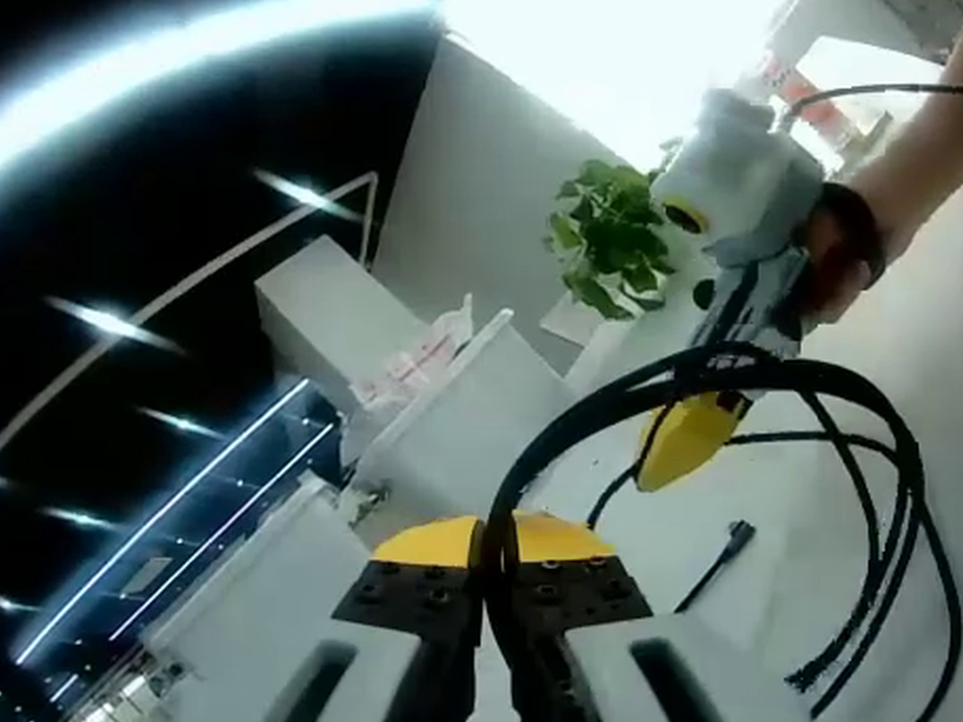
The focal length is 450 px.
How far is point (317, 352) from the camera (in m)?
2.772
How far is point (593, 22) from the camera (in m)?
2.059
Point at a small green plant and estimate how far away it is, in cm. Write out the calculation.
Pixel: (603, 238)
Edge pixels: (593, 160), (620, 318)
Size in pixels = √((620 - 593)² + (318 - 160)²) = 160 px
True size ≈ 34.4 cm
Distance from the camera = focal length × true size / size in pixels = 450 × 34.4 / 160 = 96.8 cm
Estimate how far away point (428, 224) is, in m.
3.769
